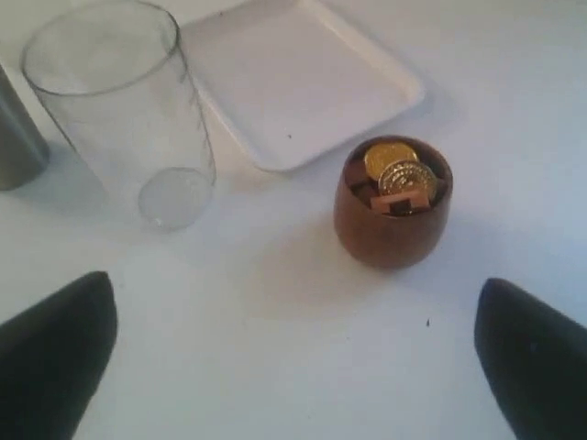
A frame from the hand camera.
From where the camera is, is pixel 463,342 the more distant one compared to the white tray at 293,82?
no
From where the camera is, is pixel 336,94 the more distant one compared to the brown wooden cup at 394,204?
yes
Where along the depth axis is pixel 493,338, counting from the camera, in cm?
9.5
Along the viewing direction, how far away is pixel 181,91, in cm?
26.0
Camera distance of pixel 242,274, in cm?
32.4
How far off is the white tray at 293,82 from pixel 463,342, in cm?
37.1
